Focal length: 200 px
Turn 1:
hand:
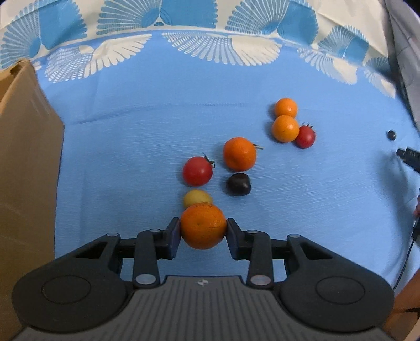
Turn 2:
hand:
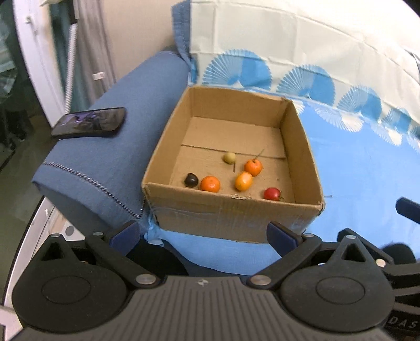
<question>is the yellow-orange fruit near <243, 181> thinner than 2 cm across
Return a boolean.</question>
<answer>False</answer>
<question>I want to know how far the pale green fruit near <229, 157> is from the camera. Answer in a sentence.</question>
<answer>Relative to the camera, the pale green fruit near <229, 157> sits at a depth of 43.6 cm.</answer>
